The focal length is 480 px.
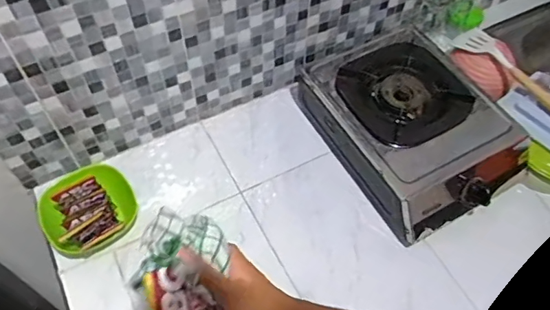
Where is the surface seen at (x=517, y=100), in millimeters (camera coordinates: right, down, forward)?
(446, -101, 875)

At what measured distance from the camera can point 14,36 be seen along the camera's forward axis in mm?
655

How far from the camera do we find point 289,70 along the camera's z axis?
3.203ft

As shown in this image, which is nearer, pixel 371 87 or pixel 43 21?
pixel 43 21

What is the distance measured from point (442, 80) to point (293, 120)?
11.83 inches

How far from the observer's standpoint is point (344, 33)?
0.97 m

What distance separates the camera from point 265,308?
418 millimetres

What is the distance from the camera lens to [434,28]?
1.05 metres

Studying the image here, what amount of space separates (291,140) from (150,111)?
288 millimetres

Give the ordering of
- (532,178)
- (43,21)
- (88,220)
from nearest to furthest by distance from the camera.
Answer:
(43,21) < (88,220) < (532,178)

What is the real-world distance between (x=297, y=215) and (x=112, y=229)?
1.026 ft

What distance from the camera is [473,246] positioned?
0.80 metres

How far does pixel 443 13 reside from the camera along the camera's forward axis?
3.341ft

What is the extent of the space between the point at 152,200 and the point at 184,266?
1.603 ft

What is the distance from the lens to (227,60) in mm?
886

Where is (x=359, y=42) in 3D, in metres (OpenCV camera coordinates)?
(0.182, -0.241, 1.017)

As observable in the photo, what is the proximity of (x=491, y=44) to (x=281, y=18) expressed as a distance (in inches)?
16.20

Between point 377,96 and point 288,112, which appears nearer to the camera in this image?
point 377,96

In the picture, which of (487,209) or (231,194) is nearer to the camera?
(487,209)

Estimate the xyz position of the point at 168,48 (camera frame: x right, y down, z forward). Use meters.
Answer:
(-0.179, -0.177, 0.794)

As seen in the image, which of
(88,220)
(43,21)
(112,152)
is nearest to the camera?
(43,21)

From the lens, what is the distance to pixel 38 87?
2.406 feet

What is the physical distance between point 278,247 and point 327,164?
0.20m
